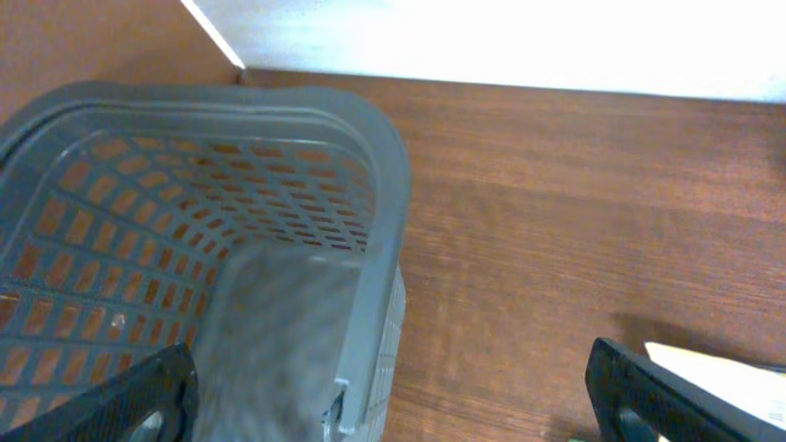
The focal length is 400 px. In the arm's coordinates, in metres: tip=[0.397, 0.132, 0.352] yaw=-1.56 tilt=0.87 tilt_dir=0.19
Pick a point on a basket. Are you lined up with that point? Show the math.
Basket: pixel (203, 201)
Spot straight below the gripper: (462, 382)
Gap right in the picture ≈ -0.245 m
Gap up in the picture ≈ 0.169 m
Picture right, in the arm's axes = (cos(yaw), sin(yaw)) = (cos(-1.56), sin(-1.56)) = (0.011, -1.000)
Picture up, in the arm's axes = (-sin(yaw), cos(yaw)) = (1.000, 0.011)
Move = gap right * picture right + gap up * picture up = -0.245 * (0.011, -1.000) + 0.169 * (1.000, 0.011) = (0.166, 0.247) m
Target = tip + move = (0.397, 0.132) + (0.166, 0.247) = (0.563, 0.379) m
Distance to move = sqrt(0.166^2 + 0.247^2) = 0.298 m
Lined up (within 0.02 m)? 0.298 >= 0.02, so no
